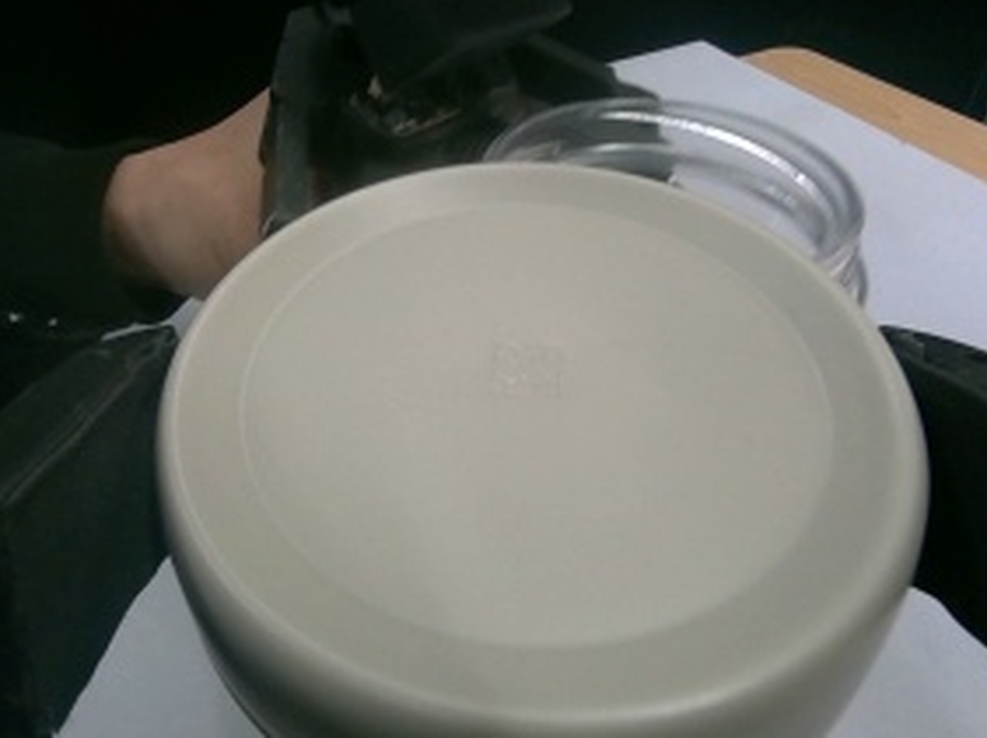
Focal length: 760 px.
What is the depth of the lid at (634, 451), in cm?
7.2
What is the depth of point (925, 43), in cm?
145.7
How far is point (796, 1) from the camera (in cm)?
121.4
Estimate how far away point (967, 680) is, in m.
0.223
